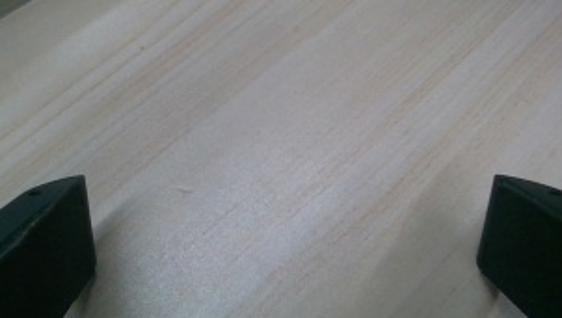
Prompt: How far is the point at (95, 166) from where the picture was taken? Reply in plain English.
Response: The point at (95, 166) sits 4.4 in from the camera.

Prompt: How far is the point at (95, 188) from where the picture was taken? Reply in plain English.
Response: The point at (95, 188) sits 4.1 in from the camera.

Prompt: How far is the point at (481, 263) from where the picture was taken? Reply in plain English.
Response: The point at (481, 263) sits 3.6 in from the camera.

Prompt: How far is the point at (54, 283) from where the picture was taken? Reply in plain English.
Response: The point at (54, 283) sits 2.7 in from the camera.

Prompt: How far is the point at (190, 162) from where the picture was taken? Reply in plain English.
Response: The point at (190, 162) sits 4.5 in from the camera.

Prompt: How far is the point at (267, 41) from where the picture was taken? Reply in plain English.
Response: The point at (267, 41) sits 5.4 in from the camera.

